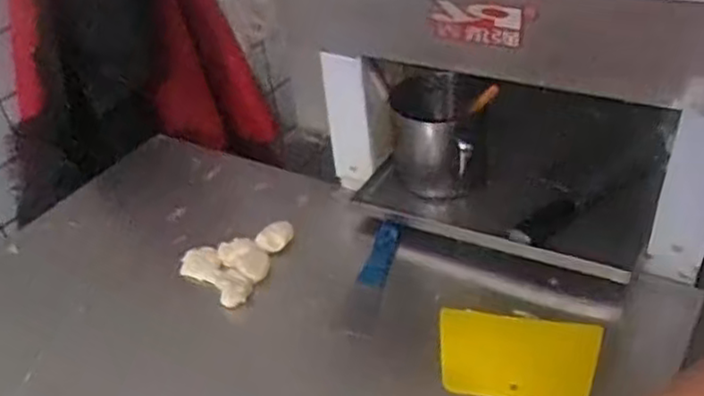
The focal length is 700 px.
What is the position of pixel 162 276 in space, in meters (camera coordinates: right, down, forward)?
(-0.239, 0.102, 0.893)

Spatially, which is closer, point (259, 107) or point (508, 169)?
point (508, 169)

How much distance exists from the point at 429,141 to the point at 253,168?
0.274 metres

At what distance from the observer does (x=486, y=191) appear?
86.8 cm

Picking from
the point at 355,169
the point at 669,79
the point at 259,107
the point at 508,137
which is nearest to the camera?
the point at 669,79

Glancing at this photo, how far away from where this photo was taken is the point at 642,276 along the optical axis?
2.488 ft

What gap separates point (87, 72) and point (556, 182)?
2.538ft

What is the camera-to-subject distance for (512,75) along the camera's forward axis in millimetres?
683

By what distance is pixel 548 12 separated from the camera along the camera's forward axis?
0.618m

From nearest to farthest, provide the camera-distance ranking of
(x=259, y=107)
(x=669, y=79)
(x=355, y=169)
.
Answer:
(x=669, y=79)
(x=355, y=169)
(x=259, y=107)

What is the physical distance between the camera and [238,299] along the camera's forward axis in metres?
0.794

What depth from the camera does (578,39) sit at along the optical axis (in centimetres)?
63.2

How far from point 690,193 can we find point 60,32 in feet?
3.147

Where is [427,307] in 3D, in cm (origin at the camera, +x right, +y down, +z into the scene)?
(8.7, 12.6, 79.4)

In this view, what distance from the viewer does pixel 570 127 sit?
0.778 m

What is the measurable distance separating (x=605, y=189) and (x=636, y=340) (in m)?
0.178

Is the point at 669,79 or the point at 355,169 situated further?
the point at 355,169

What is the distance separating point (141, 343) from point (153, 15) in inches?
22.13

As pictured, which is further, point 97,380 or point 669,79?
point 97,380

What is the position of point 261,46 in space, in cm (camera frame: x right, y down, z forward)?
(-16.1, -26.6, 131.6)

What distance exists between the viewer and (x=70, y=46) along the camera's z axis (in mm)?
1172

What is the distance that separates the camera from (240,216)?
0.943 meters

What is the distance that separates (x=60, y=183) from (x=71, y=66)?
19.4 cm
